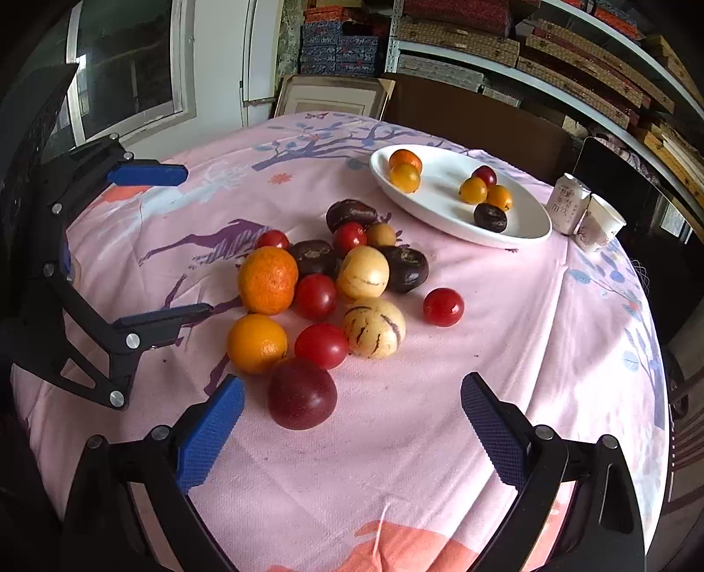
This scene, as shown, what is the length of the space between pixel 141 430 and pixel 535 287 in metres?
0.355

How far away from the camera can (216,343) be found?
16.7 centimetres

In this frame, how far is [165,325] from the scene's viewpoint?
110 mm

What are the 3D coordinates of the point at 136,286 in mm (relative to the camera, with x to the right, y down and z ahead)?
(-198, -13, 188)

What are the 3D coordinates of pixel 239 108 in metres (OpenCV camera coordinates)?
(-0.614, -1.025, 1.086)

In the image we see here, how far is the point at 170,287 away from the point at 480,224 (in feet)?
1.047

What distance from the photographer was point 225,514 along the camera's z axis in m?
0.095

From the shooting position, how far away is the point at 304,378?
0.413 ft

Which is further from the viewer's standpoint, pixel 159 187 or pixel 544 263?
pixel 159 187

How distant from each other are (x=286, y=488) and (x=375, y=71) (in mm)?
1521

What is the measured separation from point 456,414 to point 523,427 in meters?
0.087

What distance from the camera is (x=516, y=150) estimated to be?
0.835 meters

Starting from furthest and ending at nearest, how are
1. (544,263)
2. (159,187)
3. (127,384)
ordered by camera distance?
(159,187) > (544,263) > (127,384)

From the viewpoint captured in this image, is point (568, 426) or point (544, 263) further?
point (544, 263)

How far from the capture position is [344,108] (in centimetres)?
106.8

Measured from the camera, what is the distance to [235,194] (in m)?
0.294

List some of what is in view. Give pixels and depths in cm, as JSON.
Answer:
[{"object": "outlying dark red plum", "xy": [302, 393], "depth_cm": 12.2}, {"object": "white plate", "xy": [528, 229], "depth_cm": 28.8}]

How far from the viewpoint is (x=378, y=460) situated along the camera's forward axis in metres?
0.128
